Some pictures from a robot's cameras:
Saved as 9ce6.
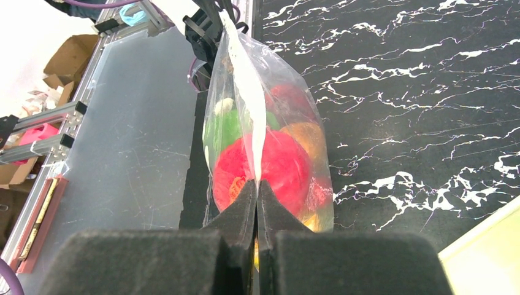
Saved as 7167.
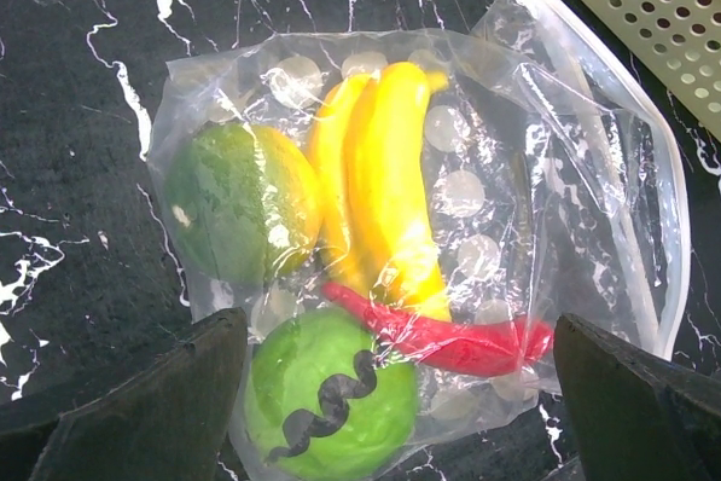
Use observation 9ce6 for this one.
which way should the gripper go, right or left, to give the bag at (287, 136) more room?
left
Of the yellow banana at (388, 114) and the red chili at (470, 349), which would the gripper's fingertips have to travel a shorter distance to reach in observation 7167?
red chili
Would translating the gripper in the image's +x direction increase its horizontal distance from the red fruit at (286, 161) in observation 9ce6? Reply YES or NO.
NO
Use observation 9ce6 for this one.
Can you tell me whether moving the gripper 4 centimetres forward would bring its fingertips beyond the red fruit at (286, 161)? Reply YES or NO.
YES
